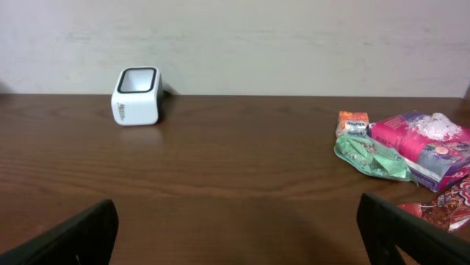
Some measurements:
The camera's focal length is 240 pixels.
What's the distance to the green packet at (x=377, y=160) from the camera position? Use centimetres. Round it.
The camera is 32 centimetres from the green packet at (x=377, y=160).

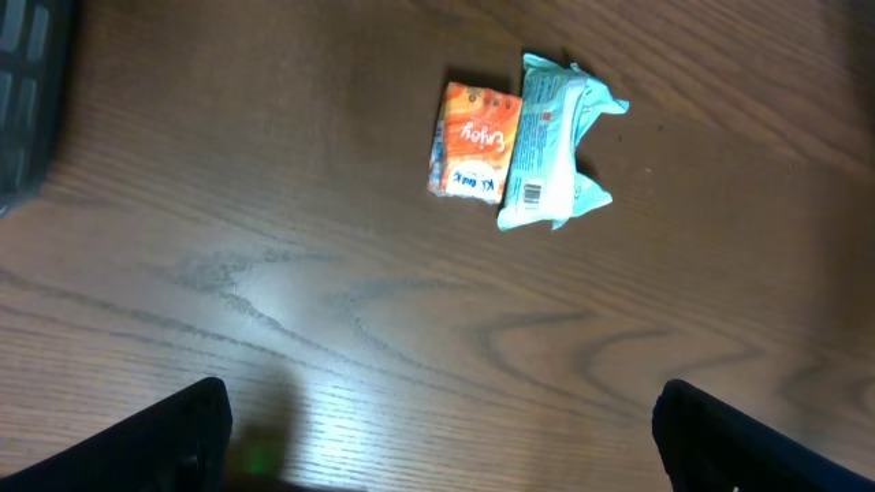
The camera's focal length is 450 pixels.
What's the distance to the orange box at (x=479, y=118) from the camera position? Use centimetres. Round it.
The camera is 30 centimetres from the orange box at (x=479, y=118).

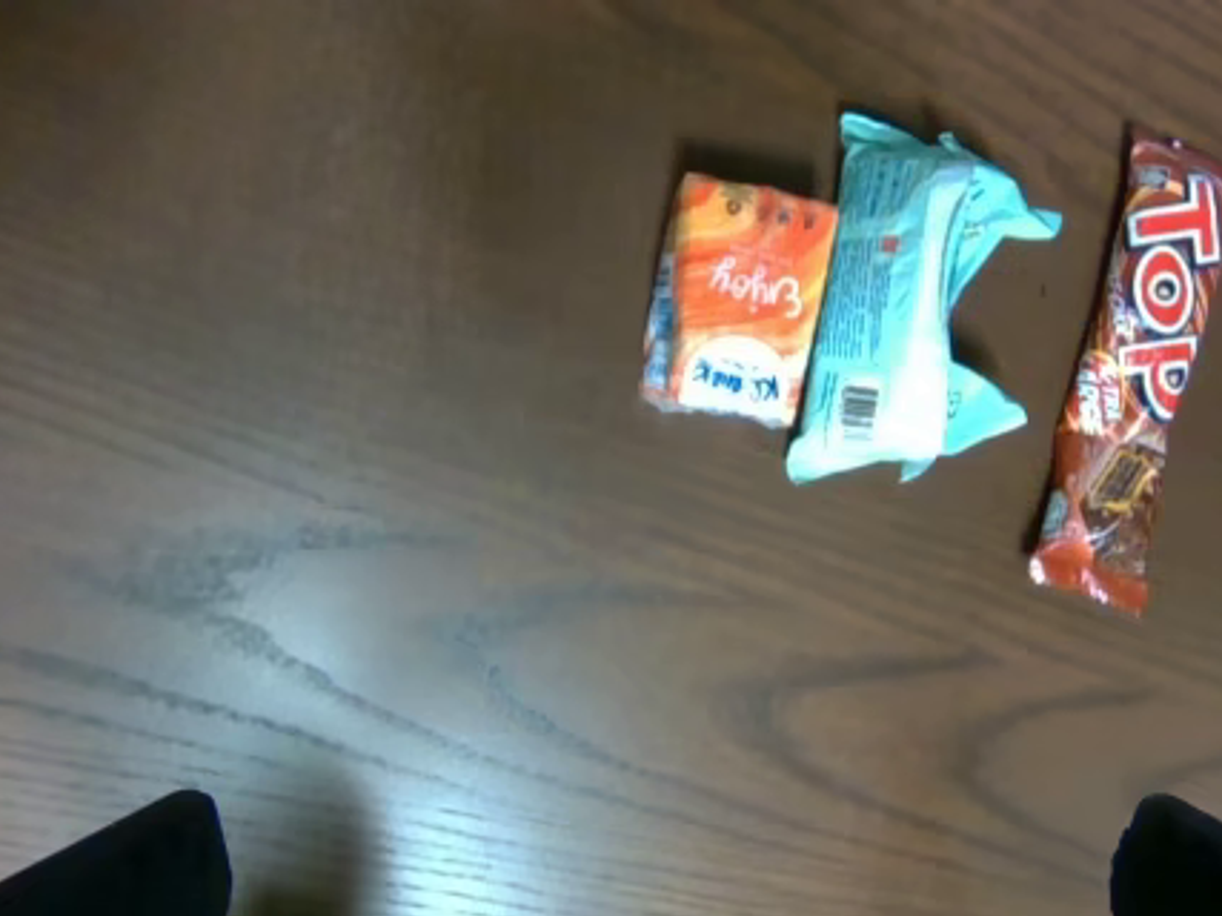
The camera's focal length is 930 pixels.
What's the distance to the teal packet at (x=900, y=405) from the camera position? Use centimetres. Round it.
The camera is 31 centimetres from the teal packet at (x=900, y=405).

